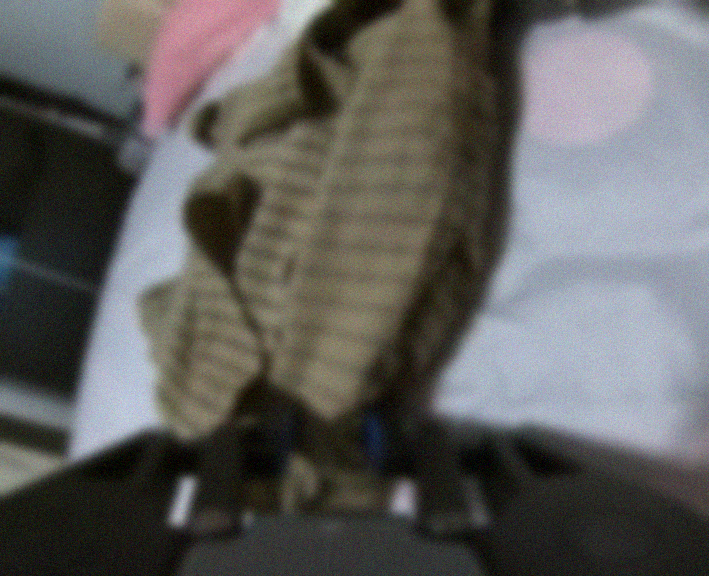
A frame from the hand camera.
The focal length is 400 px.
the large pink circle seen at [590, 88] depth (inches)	5
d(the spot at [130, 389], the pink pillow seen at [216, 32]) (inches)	29
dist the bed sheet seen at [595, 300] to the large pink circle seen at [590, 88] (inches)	3
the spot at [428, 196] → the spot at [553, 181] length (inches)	2
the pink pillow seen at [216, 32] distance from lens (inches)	28
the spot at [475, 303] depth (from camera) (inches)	5
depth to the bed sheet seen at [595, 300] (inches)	4
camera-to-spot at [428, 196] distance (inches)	5
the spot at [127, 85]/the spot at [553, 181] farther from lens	spot at [127, 85]
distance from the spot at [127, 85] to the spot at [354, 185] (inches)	84
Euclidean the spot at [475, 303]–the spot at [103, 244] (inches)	91
